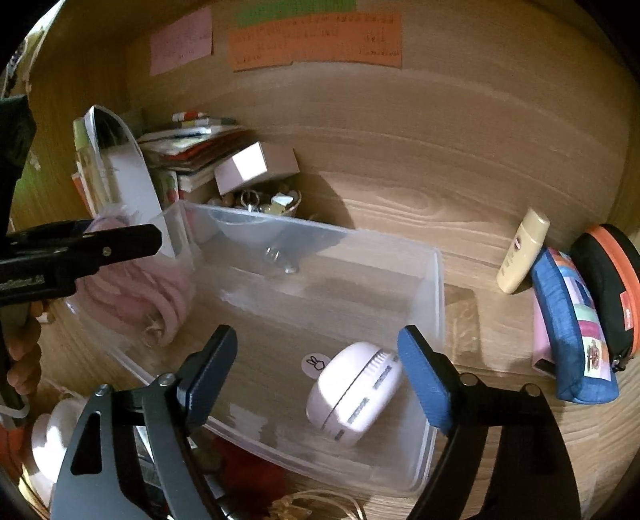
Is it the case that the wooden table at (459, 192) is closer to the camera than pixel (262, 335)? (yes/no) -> No
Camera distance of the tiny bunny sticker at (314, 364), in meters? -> 0.180
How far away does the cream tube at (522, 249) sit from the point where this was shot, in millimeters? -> 193
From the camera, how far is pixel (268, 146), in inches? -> 9.1
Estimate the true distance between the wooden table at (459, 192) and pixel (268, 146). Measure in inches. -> 8.4
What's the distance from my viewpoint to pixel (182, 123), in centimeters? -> 24.6
